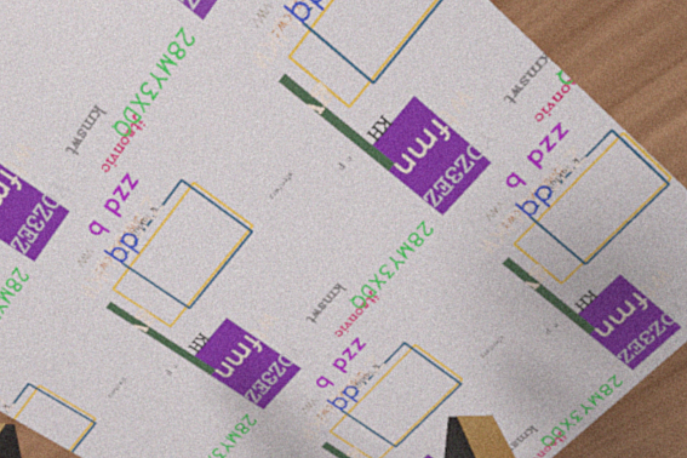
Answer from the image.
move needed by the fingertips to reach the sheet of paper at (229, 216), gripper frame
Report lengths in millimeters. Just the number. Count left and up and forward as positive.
[8, 15, 91]
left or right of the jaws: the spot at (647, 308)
right
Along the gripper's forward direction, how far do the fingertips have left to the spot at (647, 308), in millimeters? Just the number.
92
